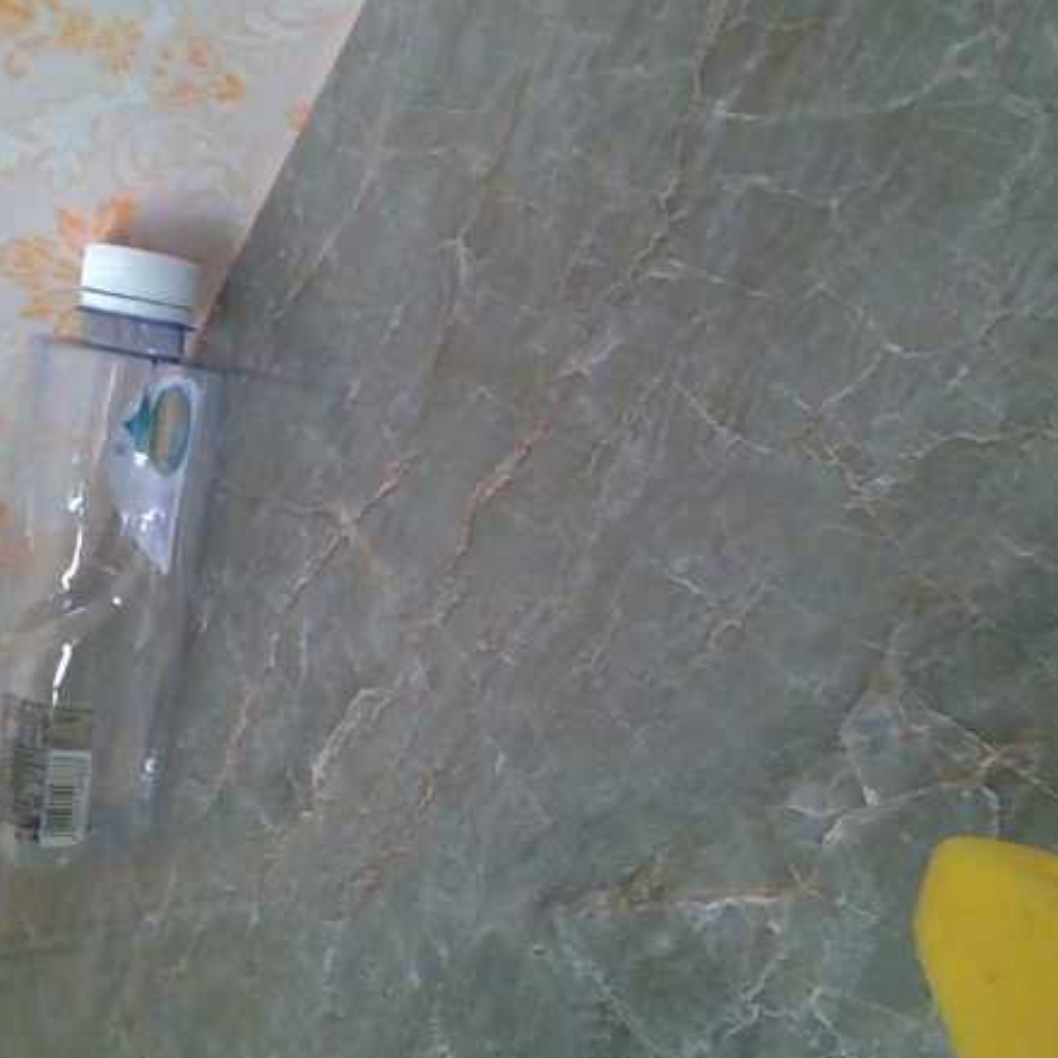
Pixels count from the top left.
* **the white cap width across:** 1.7 centimetres
* **real length of the white cap:** 3.1 centimetres
* **depth reading for the white cap:** 25.7 centimetres
